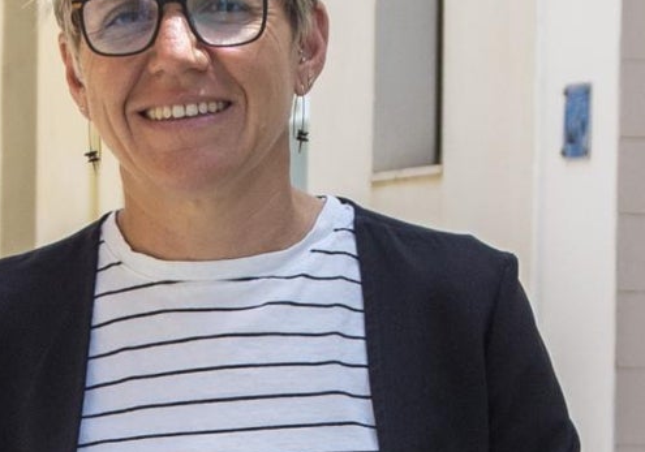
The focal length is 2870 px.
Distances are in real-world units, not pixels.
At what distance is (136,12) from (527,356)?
0.47 meters

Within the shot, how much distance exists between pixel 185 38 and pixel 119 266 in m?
0.25

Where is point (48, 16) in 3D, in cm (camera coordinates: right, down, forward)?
(-28, -22, 296)

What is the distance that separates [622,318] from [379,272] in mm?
4423

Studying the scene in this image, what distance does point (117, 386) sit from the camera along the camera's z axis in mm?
2626

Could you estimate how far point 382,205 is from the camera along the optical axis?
28.4 ft

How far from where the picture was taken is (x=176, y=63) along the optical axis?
2559 millimetres

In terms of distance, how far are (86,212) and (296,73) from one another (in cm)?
857

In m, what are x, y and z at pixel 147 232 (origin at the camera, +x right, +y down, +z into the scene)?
(-0.16, 0.01, 2.68)

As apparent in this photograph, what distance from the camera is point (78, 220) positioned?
37.1 feet

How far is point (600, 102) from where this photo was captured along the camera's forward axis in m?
7.10

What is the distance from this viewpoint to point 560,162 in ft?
23.9

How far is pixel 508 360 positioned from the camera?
2614 mm

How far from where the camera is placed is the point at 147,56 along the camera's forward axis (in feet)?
8.43

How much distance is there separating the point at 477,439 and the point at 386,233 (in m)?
0.23

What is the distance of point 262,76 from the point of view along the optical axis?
2.59 meters

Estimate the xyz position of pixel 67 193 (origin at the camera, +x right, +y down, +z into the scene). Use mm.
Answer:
(-1028, -132, 11531)

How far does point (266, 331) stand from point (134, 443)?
0.53ft
